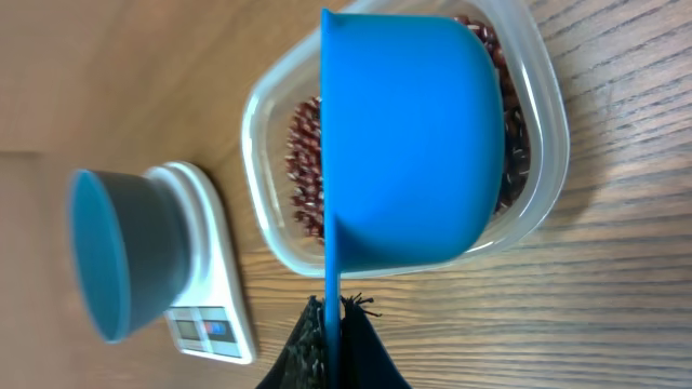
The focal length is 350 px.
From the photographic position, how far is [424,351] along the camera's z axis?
0.23 meters

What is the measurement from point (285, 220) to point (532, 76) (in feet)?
0.47

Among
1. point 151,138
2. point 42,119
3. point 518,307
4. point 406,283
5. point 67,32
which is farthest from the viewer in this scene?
point 42,119

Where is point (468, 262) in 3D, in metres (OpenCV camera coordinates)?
(0.073, 0.040, 0.203)

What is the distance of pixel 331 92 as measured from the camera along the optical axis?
91 millimetres

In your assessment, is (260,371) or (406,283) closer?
(406,283)

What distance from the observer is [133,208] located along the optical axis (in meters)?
0.30

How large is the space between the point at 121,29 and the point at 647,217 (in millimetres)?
618

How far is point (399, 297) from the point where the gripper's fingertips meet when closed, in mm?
152

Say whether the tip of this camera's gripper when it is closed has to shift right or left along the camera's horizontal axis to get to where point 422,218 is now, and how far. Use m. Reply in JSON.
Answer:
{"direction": "right", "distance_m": 0.021}

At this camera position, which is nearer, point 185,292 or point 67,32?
point 185,292

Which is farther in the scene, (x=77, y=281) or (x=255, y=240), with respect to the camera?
(x=77, y=281)

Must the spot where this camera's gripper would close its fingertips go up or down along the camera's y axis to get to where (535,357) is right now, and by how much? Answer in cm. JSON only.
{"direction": "down", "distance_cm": 5.3}

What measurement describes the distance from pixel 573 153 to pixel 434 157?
0.366 feet

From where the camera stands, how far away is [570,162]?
0.17m

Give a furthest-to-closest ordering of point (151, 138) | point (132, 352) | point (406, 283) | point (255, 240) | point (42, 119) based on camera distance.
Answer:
point (42, 119) → point (132, 352) → point (151, 138) → point (255, 240) → point (406, 283)

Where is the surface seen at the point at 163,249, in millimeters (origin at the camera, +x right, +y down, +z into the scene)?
(-158, 50, 307)

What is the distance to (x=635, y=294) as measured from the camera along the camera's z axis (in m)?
0.16

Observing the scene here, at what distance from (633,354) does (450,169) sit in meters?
0.15

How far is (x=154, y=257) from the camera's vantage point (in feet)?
0.98

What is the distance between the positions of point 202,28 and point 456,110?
1.159 feet

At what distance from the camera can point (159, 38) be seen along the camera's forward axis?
425mm

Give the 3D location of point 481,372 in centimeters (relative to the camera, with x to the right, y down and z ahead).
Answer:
(8.1, 10.6, 20.5)

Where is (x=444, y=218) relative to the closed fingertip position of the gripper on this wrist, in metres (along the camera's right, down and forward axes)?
(0.028, -0.028, 0.001)

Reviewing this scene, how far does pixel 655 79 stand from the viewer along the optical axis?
14.5 centimetres

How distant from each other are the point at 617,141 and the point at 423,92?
117mm

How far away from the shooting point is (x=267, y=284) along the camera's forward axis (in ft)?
1.09
